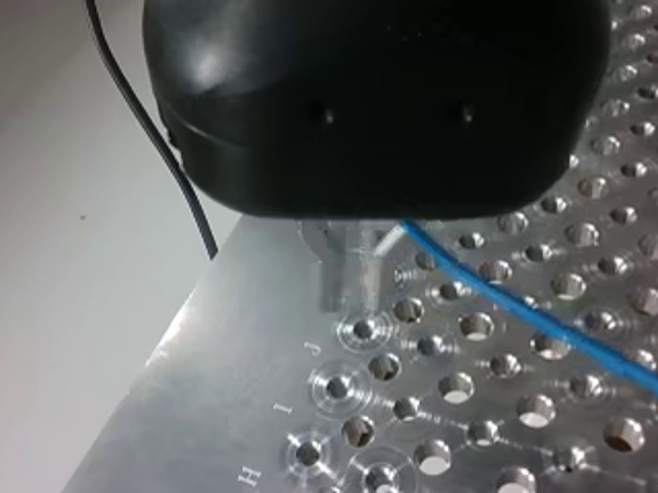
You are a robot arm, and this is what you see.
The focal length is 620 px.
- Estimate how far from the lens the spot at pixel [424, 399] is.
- 6.6 in.
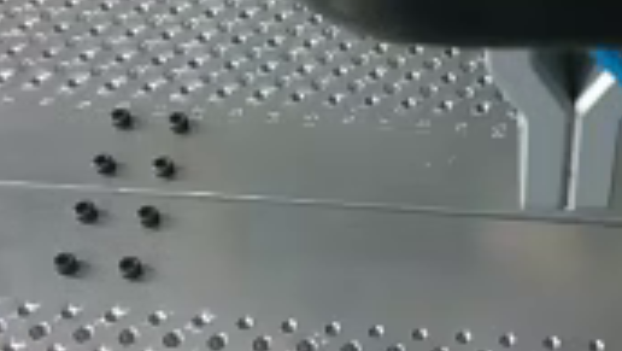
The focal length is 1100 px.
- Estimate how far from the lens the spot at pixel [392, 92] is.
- 23.4 in.
